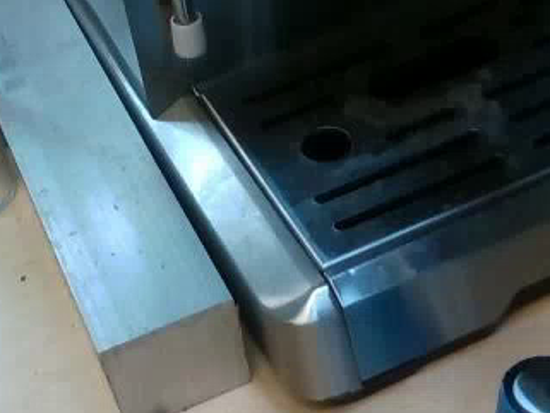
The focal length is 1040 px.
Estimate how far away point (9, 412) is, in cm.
40.9
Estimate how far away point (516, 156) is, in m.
0.372
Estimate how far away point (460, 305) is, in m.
0.365
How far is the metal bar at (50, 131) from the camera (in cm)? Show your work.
Real span ≈ 5.0 cm
Endpoints: (10, 149), (121, 102)
Span in the image = √((121 - 10)² + (149 - 102)²) = 121 px
Depth = focal length · real span / span in the image = 1040 · 5.0 / 121 = 43.0 cm
